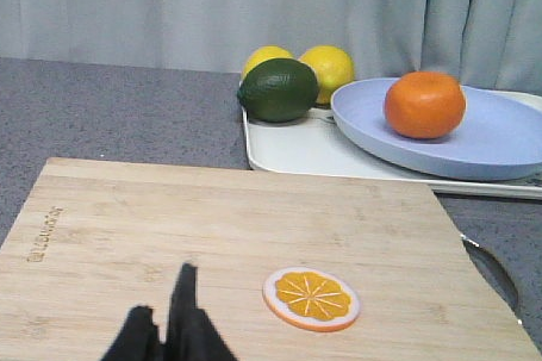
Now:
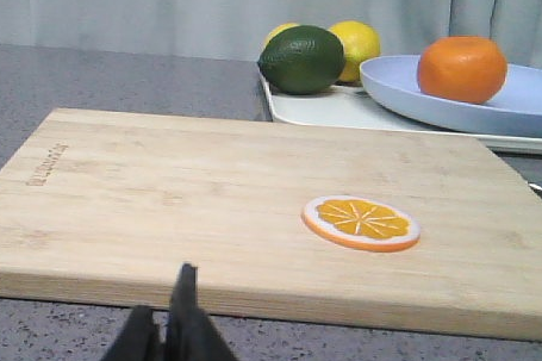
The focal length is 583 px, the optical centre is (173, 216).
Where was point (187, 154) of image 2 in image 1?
[168, 215]
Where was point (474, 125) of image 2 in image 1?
[429, 169]
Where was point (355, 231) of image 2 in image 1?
[305, 311]
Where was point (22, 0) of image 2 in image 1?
[13, 17]
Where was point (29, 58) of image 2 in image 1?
[22, 78]
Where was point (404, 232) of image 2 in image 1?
[345, 312]
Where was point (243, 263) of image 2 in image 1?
hidden
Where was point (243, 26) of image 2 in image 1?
[227, 41]
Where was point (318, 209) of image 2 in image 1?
[276, 285]
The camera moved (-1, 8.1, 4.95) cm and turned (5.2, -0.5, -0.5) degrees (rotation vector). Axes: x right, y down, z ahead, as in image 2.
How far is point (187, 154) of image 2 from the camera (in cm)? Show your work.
In image 1: (168, 215)
Lens distortion: small
Without the rotation = (168, 215) rotated by (-5.2, 0.5, 0.5) degrees = (173, 268)
Shift in y = 268 − 154 = 114 px
Pixels from centre = 268 − 216 = 52 px
Depth = (focal length × move down − pixels from centre × move ahead) ÷ shift = (583 × 8.1 − 52 × 4.95) ÷ 114 = (4722.3 − 257.4) ÷ 114 = 4464.9 ÷ 114 = 39.2 cm
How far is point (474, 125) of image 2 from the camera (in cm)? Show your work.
In image 1: (429, 169)
Lens distortion: small
Without the rotation = (429, 169) rotated by (-5.2, 0.5, 0.5) degrees = (434, 224)
Shift in y = 224 − 125 = 99 px
Pixels from centre = 224 − 216 = 8 px
Depth = (focal length × move down − pixels from centre × move ahead) ÷ shift = (583 × 8.1 − 8 × 4.95) ÷ 99 = (4722.3 − 39.6) ÷ 99 = 4682.7 ÷ 99 = 47.3 cm
